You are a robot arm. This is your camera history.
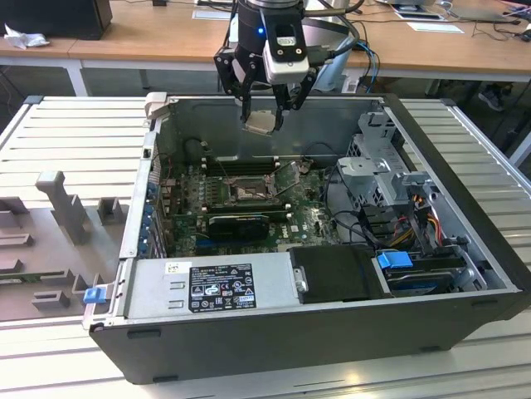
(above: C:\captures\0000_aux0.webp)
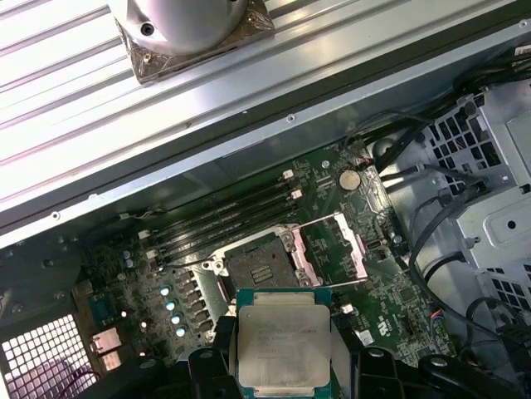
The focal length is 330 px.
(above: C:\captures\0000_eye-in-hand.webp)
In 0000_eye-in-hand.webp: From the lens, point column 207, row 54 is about 35.1 cm away.
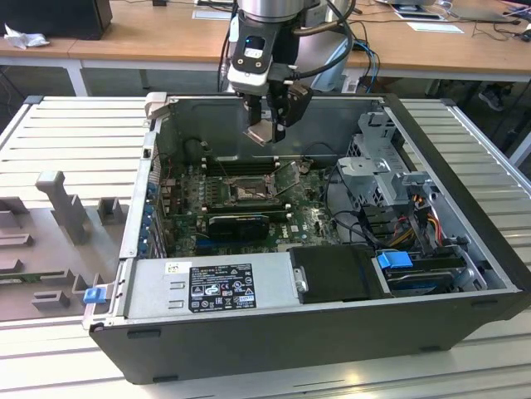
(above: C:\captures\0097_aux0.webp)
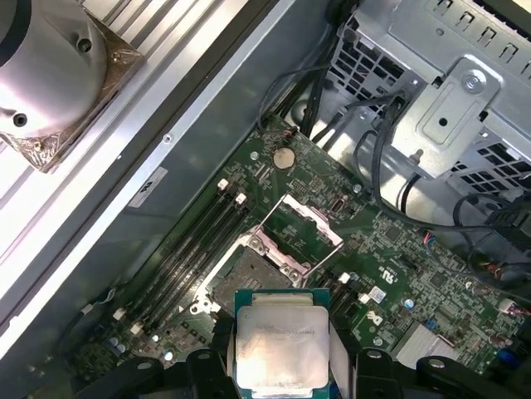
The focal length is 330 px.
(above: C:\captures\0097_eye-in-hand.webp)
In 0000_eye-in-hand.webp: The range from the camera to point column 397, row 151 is 33.2 cm.
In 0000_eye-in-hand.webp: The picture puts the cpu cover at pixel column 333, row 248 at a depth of 31.9 cm.
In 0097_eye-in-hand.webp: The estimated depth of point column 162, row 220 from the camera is 27.2 cm.
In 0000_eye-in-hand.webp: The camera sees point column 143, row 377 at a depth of 9.8 cm.
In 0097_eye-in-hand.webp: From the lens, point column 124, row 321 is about 28.9 cm away.
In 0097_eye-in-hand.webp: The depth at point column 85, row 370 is 29.7 cm.
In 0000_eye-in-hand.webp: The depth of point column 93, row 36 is 35.8 cm.
